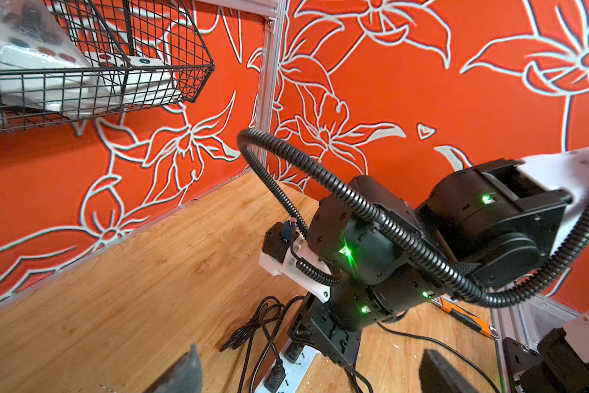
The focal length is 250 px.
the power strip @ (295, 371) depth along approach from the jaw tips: 0.17 metres
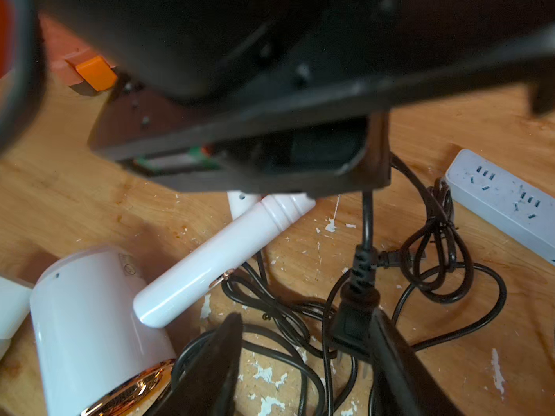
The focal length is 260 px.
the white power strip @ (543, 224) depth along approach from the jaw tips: 0.14 metres
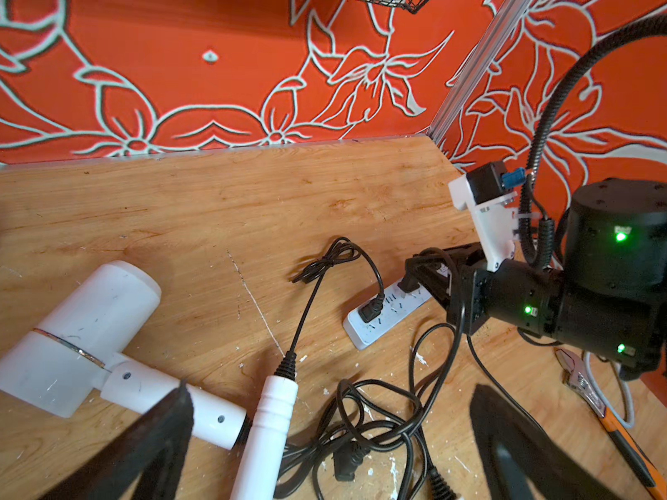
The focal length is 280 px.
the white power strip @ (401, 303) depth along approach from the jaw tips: 0.25 metres
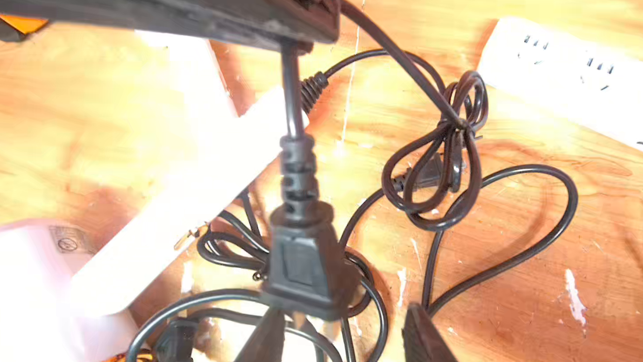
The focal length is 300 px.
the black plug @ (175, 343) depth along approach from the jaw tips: 0.05 metres
